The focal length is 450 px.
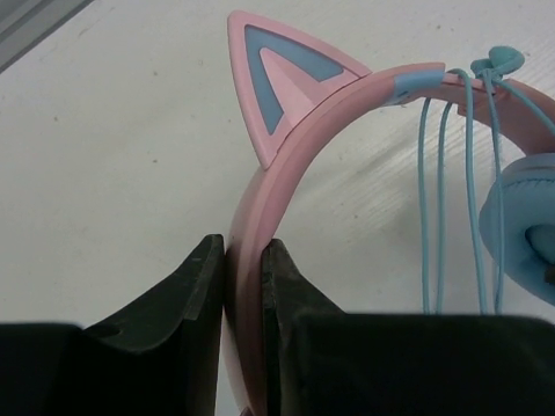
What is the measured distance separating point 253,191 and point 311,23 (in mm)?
301

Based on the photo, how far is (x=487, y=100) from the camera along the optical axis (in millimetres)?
183

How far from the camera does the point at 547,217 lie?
0.185 metres

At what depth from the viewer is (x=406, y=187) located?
0.379 m

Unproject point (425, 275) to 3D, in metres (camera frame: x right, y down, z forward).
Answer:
(0.120, 0.054, 0.373)

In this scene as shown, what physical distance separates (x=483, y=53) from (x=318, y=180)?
0.171 meters

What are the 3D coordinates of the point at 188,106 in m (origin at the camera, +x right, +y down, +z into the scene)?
(-0.080, -0.092, 0.402)

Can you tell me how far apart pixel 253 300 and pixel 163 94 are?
1.051ft

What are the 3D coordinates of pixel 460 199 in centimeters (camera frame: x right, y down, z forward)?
(14.9, -0.7, 37.3)

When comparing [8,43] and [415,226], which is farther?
[8,43]

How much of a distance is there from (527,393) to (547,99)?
0.604 feet

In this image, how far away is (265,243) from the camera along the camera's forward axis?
133 millimetres

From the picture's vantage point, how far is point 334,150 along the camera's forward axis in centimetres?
38.6

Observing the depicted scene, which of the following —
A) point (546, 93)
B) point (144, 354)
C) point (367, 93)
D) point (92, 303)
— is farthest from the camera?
point (92, 303)

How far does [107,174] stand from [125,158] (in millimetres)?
23

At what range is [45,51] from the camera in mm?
421

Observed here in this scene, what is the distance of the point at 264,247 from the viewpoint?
0.435 feet

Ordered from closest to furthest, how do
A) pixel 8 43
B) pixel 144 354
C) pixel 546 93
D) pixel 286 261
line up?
pixel 144 354 < pixel 286 261 < pixel 546 93 < pixel 8 43

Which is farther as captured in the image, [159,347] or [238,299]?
[238,299]

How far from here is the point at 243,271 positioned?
129mm

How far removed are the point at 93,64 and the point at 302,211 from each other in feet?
0.788

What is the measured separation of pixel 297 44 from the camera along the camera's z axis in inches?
6.02

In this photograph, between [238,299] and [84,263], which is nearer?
[238,299]
